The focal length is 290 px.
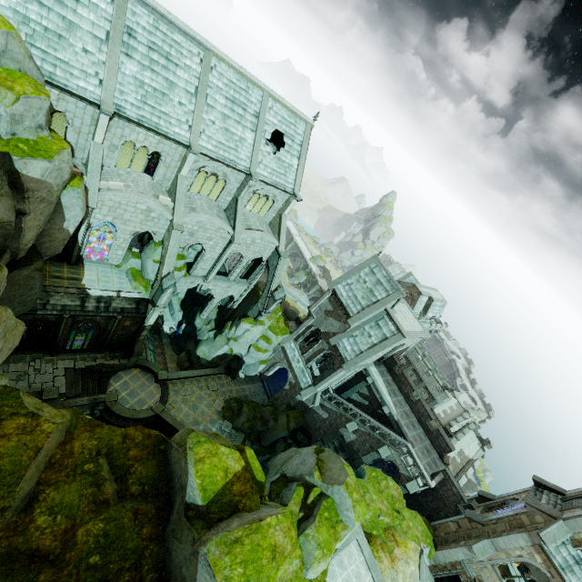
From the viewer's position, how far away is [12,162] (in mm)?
11414

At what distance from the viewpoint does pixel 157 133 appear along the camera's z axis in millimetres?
21375

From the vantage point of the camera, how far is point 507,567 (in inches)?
888

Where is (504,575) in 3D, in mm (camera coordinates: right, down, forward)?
(15996, 21317, 21828)

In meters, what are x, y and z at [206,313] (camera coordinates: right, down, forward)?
(-10.58, 2.80, 36.59)

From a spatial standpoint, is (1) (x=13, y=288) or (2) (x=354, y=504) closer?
(1) (x=13, y=288)

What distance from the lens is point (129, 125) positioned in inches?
806

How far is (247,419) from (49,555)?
2414 cm

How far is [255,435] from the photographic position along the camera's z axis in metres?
32.8

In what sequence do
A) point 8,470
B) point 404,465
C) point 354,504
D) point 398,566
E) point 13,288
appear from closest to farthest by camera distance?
1. point 8,470
2. point 13,288
3. point 354,504
4. point 398,566
5. point 404,465

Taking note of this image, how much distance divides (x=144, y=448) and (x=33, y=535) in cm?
390

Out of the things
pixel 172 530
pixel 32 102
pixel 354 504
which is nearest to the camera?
pixel 172 530

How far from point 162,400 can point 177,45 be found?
30624mm

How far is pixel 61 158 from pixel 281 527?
57.2ft

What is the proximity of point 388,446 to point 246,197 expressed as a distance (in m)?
27.7

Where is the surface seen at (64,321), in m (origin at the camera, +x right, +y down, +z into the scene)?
(-17.54, 2.36, 22.50)

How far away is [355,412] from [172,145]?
29712 millimetres

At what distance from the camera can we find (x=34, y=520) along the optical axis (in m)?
9.29

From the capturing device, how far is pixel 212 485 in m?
11.1

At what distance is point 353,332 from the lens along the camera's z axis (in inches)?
1226

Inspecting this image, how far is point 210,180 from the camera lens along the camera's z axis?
133 ft

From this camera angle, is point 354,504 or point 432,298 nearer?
point 354,504

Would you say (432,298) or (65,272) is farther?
(432,298)
